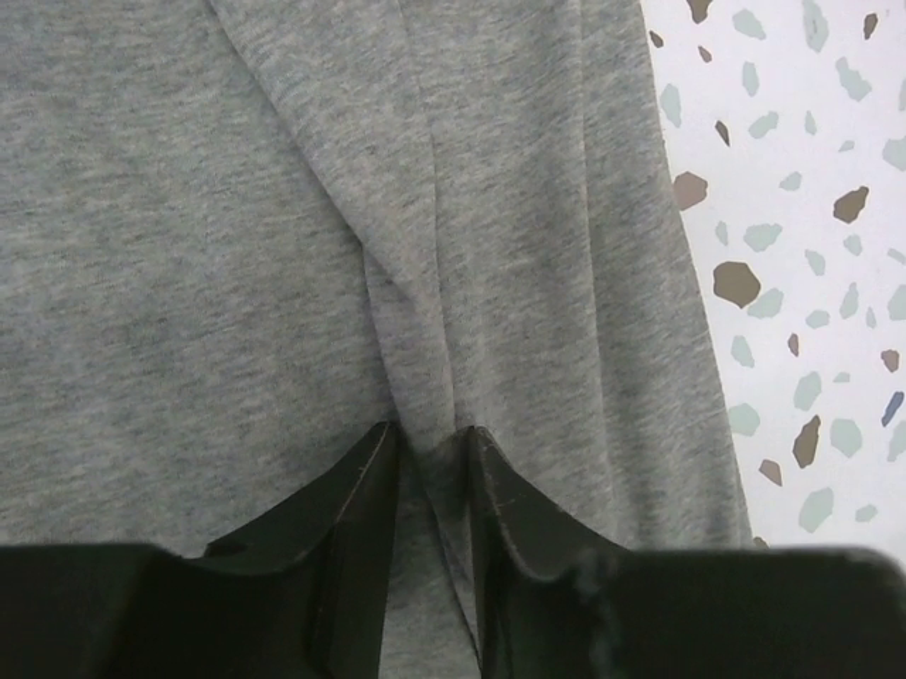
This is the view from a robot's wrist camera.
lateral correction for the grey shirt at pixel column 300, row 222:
Left
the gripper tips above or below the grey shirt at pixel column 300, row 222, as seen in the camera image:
Below
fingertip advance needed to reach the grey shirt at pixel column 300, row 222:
0.034 m
